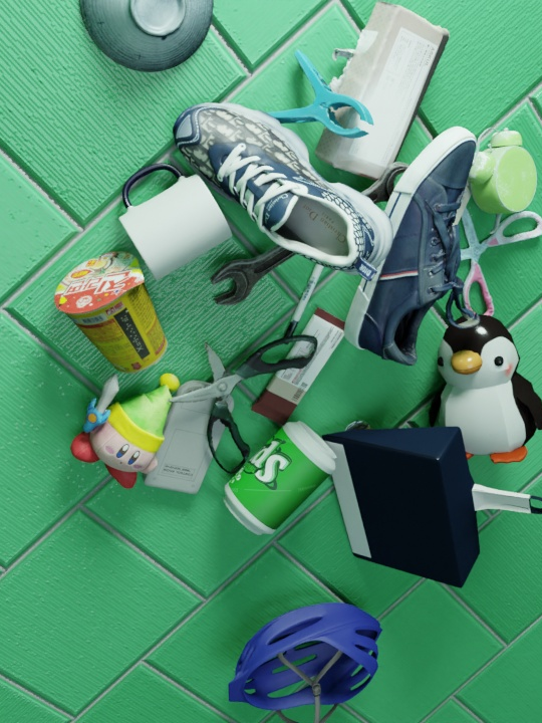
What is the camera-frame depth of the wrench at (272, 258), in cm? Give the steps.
Opposite edges: (214, 297), (405, 164)
Real span across the line of sight ≈ 27.1 cm
Span in the image = sqrt((405 - 214)^2 + (297 - 164)^2) = 233 px
Focal length ≈ 920 px
Distance = focal length * real span / span in the image = 920 * 27.1 / 233 = 107.0 cm
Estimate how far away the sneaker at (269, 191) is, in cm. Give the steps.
Opposite edges: (189, 107), (378, 273)
Real span across the line of sight ≈ 26.2 cm
Span in the image = sqrt((378 - 189)^2 + (273 - 107)^2) = 252 px
Distance = focal length * real span / span in the image = 920 * 26.2 / 252 = 95.7 cm
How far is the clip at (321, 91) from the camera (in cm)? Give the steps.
Opposite edges: (297, 50), (366, 134)
Real span across the line of sight ≈ 11.7 cm
Span in the image = sqrt((366 - 297)^2 + (134 - 50)^2) = 109 px
Distance = focal length * real span / span in the image = 920 * 11.7 / 109 = 98.8 cm
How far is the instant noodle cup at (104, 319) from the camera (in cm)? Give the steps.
Opposite edges: (89, 259), (132, 372)
Real span across the line of sight ≈ 13.5 cm
Span in the image = sqrt((132 - 89)^2 + (372 - 259)^2) = 121 px
Distance = focal length * real span / span in the image = 920 * 13.5 / 121 = 102.6 cm
